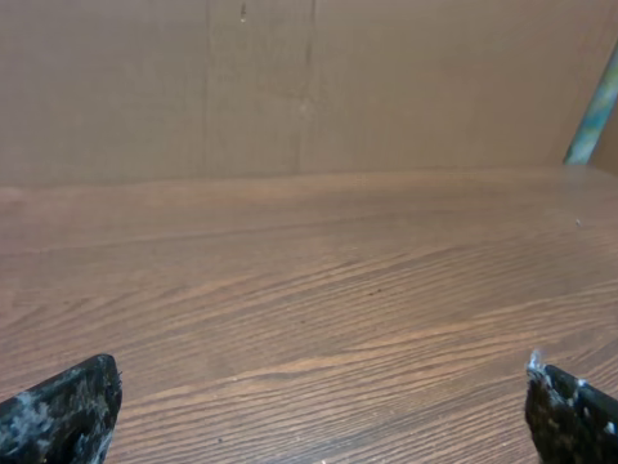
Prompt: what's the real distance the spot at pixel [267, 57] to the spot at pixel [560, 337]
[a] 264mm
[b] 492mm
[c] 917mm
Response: [b] 492mm

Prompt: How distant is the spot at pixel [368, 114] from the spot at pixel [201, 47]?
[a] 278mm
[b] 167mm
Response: [a] 278mm

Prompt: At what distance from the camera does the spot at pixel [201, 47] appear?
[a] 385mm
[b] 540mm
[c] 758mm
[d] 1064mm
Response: [b] 540mm

